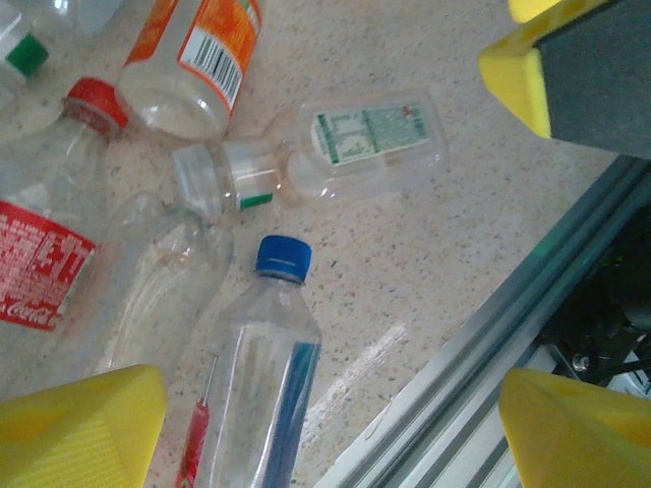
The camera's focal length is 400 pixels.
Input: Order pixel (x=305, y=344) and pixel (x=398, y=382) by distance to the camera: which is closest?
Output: pixel (x=305, y=344)
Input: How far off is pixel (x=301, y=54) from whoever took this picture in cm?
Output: approximately 29.0 cm
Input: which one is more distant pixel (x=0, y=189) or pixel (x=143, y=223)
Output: pixel (x=143, y=223)
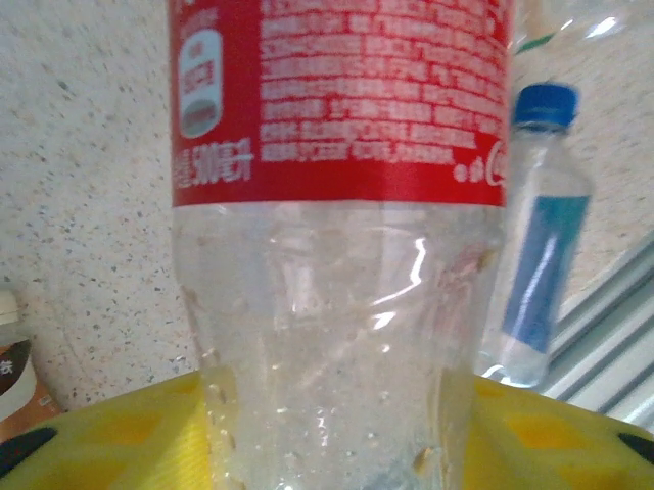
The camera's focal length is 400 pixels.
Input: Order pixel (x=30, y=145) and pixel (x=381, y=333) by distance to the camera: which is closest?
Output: pixel (x=381, y=333)
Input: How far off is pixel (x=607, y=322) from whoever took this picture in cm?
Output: approximately 28.0 cm
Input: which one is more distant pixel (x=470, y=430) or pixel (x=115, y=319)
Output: pixel (x=115, y=319)
